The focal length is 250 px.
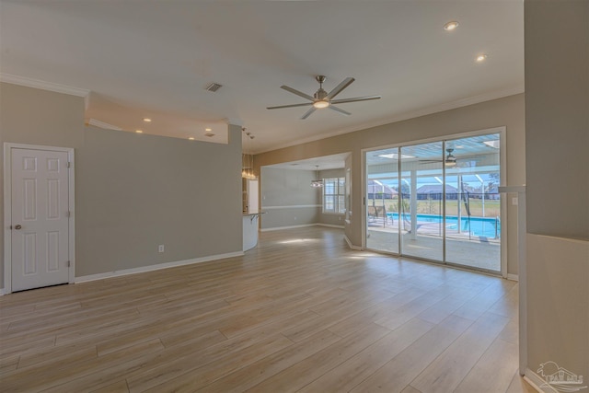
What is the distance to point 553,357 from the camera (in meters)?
1.68

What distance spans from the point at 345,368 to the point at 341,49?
331cm

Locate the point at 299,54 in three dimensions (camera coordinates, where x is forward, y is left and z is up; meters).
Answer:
(3.08, -0.06, 1.76)

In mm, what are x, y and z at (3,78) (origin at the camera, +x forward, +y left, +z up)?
(3570, 4178, 1690)

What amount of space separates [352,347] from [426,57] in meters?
3.51

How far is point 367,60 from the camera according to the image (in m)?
3.25

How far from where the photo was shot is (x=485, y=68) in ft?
11.4

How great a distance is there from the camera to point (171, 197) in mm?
5164

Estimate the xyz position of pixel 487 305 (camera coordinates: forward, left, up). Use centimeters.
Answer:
(322, -249, -140)

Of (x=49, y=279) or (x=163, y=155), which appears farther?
(x=163, y=155)

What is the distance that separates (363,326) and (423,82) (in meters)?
3.65

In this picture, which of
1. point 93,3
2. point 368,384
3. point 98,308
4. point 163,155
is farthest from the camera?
point 163,155

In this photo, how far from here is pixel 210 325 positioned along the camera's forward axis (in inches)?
108

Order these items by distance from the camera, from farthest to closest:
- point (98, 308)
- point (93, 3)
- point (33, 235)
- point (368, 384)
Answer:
1. point (33, 235)
2. point (98, 308)
3. point (93, 3)
4. point (368, 384)

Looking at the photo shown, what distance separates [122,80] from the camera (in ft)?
12.3

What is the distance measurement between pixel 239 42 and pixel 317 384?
3.40 m

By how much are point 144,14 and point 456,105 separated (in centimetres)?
513

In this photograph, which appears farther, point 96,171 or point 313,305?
point 96,171

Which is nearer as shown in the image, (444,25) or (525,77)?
(525,77)

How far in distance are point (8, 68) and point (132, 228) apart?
2.82 metres

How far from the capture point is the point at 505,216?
430cm

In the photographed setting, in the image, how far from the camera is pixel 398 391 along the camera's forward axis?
1.79m

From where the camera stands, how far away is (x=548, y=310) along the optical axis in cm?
171
